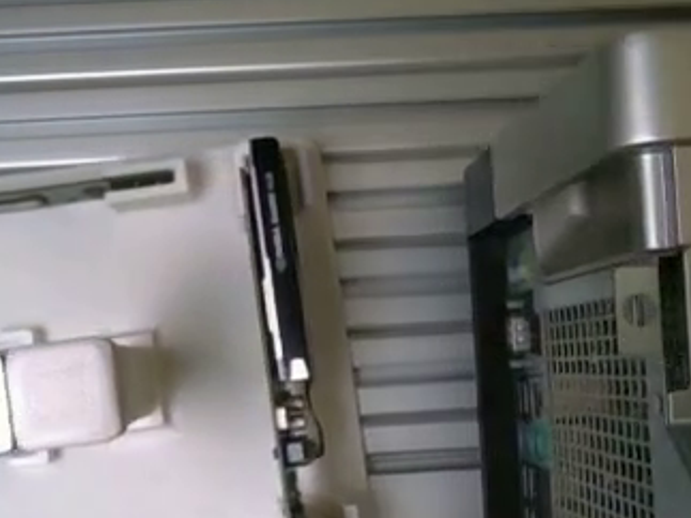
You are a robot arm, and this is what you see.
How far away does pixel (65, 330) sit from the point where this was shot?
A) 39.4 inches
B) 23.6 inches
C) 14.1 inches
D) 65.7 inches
C
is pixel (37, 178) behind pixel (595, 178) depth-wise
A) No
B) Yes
B
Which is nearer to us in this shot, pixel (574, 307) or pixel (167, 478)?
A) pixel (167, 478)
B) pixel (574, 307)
B
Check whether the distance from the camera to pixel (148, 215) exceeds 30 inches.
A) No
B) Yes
A
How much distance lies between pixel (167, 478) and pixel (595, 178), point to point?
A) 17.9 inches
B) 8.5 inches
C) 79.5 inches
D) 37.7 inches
B
